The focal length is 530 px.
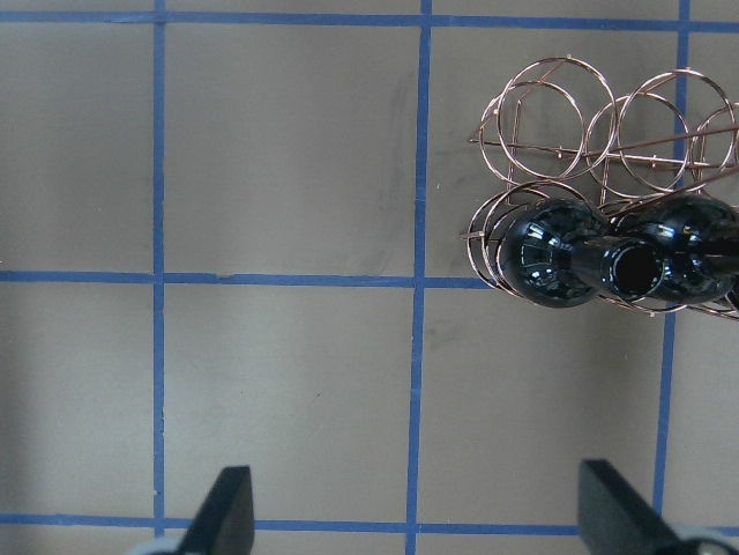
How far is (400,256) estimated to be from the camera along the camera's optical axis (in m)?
0.501

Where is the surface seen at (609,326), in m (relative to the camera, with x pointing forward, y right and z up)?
(0.505, 0.220, -0.050)

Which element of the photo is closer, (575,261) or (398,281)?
(575,261)

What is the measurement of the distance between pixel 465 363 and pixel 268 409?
0.635 feet

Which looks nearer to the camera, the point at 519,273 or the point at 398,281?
the point at 519,273

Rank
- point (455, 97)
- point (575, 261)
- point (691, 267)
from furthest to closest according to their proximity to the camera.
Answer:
point (455, 97), point (691, 267), point (575, 261)

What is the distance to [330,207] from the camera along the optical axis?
0.498 meters

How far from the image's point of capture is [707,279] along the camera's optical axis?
316mm

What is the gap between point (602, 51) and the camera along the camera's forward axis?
0.488 meters

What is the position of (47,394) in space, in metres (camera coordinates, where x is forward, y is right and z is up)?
(0.509, -0.315, -0.116)

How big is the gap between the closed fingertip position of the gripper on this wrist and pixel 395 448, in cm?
36.9

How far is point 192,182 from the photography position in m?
0.496

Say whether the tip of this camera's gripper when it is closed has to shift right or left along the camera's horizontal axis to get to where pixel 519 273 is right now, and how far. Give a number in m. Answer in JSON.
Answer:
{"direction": "right", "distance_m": 0.082}

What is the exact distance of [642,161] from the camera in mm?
495

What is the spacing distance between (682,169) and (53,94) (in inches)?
22.99

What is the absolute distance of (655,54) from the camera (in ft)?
1.602

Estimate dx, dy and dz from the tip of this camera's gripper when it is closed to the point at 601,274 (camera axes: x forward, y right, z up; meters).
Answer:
(0.103, 0.100, 0.060)

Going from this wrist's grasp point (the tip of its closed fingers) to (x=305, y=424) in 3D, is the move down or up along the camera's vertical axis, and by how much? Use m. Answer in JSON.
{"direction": "down", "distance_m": 0.084}

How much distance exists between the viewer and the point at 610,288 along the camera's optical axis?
0.843 feet

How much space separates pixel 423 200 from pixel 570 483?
0.308 m

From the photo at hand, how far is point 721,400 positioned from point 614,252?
0.361 meters

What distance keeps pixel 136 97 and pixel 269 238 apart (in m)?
0.177

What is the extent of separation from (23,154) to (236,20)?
0.767ft

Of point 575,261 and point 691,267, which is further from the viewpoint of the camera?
point 691,267

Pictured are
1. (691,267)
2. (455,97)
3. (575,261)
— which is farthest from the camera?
(455,97)

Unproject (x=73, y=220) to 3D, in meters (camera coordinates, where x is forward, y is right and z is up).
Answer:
(0.498, -0.284, 0.050)

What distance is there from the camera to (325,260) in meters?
0.501
